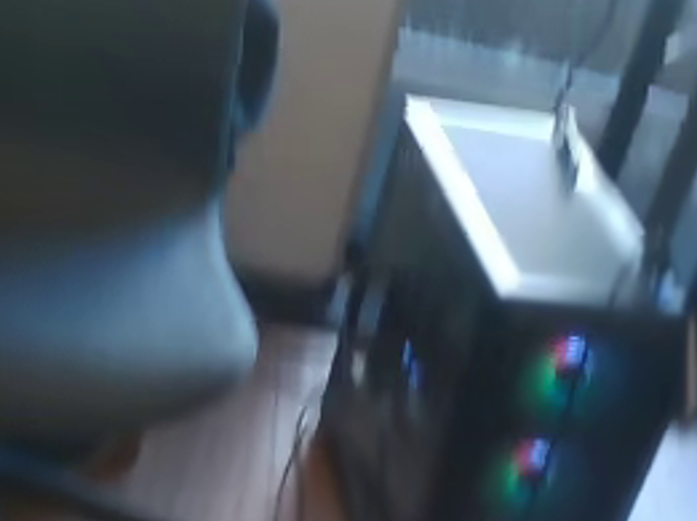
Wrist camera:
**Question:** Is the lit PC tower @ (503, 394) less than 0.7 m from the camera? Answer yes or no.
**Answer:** no

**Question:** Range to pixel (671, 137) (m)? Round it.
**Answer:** 2.22 m

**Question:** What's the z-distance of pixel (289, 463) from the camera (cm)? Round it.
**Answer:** 217 cm

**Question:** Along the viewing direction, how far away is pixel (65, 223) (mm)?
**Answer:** 1607 mm

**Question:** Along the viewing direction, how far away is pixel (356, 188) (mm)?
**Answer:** 2229 mm

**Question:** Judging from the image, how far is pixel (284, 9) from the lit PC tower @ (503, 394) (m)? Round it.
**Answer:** 0.67 m

